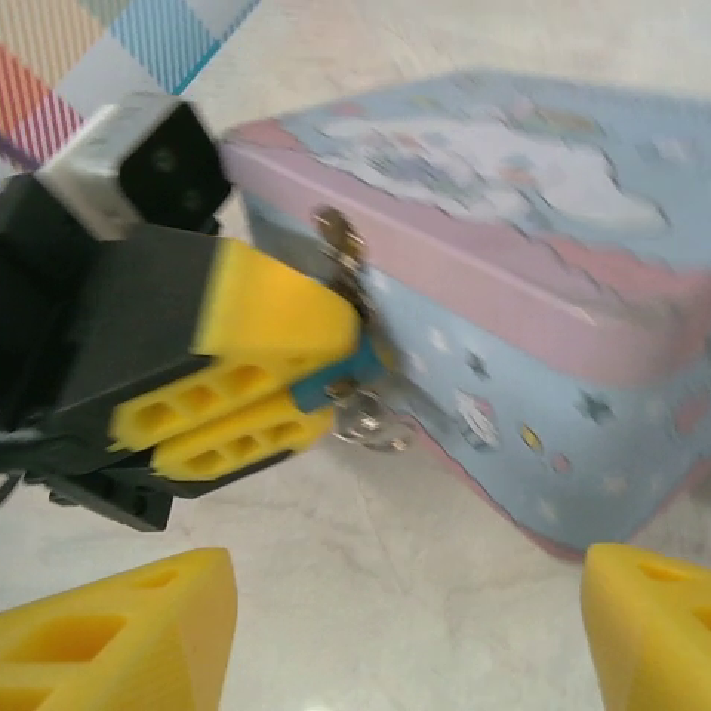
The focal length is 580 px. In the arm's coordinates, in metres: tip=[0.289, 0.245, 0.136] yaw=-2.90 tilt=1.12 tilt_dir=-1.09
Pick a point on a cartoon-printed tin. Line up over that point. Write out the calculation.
Cartoon-printed tin: pixel (609, 273)
Where the gripper would land: (584, 664)
Error right in the image ≈ 0.041 m
Error up in the image ≈ 0.050 m
Image right, in the arm's axes = (cos(yaw), sin(yaw)) = (cos(-2.90), sin(-2.90)) = (-0.971, -0.239)
Image up, in the arm's axes = (-sin(yaw), cos(yaw)) = (0.239, -0.971)
Move = error right · image right + error up · image up = 0.041 · (-0.971, -0.239) + 0.050 · (0.239, -0.971) = (-0.028, -0.058) m
New position = tip + move = (0.289, 0.245) + (-0.028, -0.058) = (0.261, 0.187) m
Distance to move = √((-0.028)² + (-0.058)²) = 0.064 m
Lined up before the move (within 0.02 m)? 0.064 ≥ 0.02, so no
